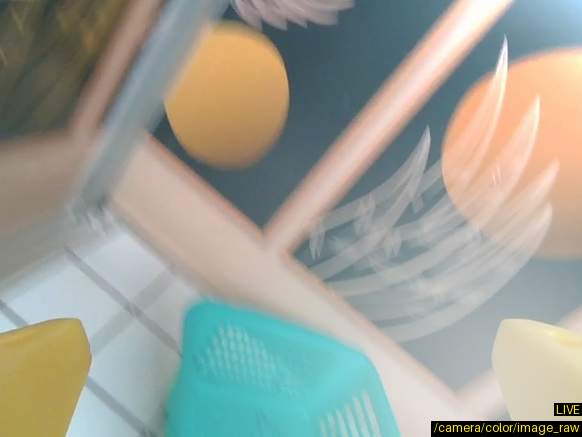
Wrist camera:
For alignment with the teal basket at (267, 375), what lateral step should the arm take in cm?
Left: 2.4 cm.
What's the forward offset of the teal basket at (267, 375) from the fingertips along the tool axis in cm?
27.7 cm.
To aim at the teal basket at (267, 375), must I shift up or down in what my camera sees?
Down.
